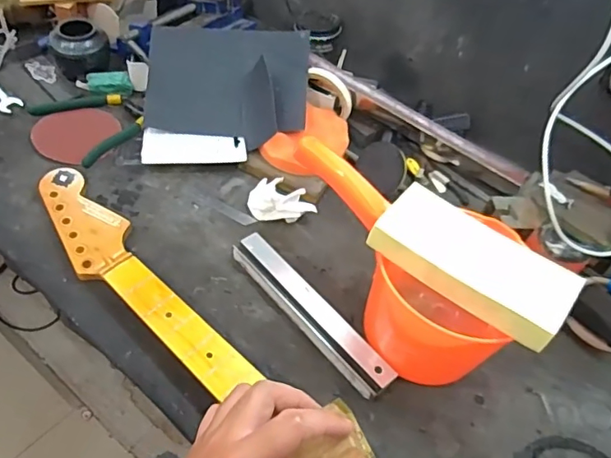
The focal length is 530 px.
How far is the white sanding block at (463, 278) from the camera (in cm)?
46.9
